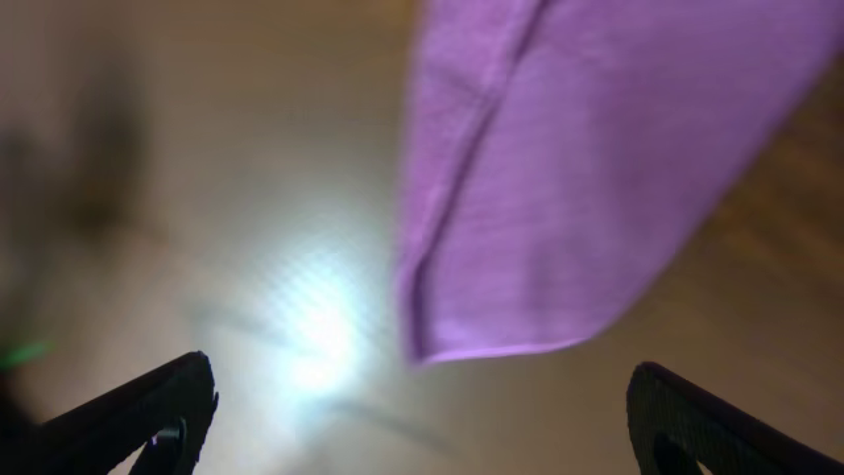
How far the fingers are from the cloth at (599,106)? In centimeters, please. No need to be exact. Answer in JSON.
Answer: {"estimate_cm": 18}
